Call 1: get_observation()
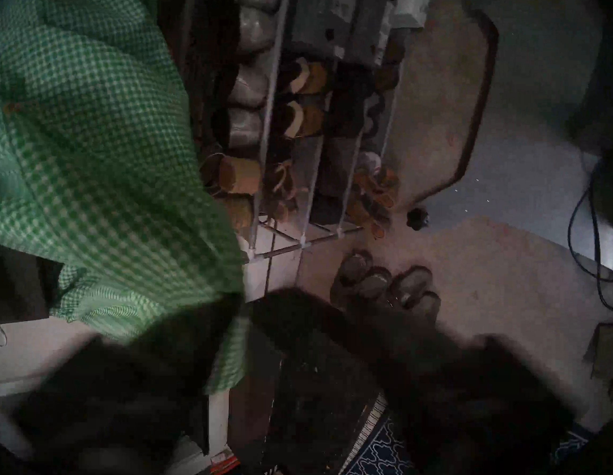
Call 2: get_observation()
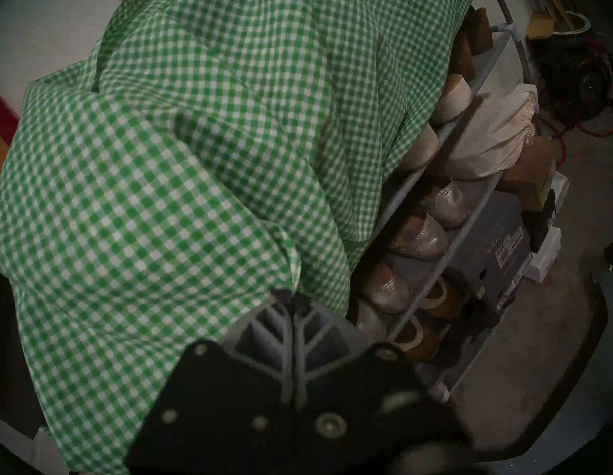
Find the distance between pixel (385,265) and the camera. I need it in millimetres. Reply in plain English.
Estimated at 422 millimeters.

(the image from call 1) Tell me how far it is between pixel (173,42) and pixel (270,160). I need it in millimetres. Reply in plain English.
It's about 306 millimeters.

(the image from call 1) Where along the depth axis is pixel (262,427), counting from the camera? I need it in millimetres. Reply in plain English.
982 millimeters.

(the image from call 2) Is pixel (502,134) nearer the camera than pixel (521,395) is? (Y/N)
Y

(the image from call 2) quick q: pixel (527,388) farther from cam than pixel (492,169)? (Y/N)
Y

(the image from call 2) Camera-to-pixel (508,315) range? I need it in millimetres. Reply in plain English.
Roughly 715 millimeters.

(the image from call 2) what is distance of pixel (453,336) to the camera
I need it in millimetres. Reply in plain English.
Depth: 551 millimeters.

